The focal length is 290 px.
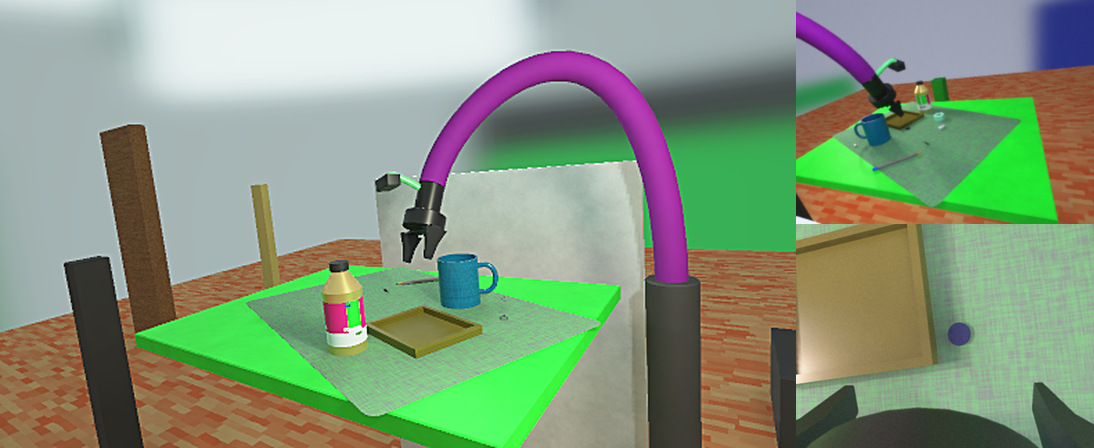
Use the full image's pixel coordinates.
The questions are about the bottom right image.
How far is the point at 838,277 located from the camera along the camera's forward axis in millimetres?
277

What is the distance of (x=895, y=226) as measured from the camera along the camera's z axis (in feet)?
0.834

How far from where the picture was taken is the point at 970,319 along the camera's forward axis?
23.9 cm

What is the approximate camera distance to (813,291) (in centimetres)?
28.5

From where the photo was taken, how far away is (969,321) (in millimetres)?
239

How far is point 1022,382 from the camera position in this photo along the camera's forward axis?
0.224 m

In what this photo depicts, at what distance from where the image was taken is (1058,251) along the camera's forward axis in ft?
0.717

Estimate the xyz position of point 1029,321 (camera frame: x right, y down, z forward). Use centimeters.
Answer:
(6.8, -1.2, 22.4)

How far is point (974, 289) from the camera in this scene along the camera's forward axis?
0.239 m

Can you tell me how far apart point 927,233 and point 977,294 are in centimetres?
7.3

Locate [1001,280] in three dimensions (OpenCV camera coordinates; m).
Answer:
(0.047, -0.045, 0.232)

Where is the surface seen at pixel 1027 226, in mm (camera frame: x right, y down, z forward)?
(68, -90, 227)

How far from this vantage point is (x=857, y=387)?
26.9 centimetres

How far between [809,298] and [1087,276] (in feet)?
0.824

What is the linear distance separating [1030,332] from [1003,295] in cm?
3.7
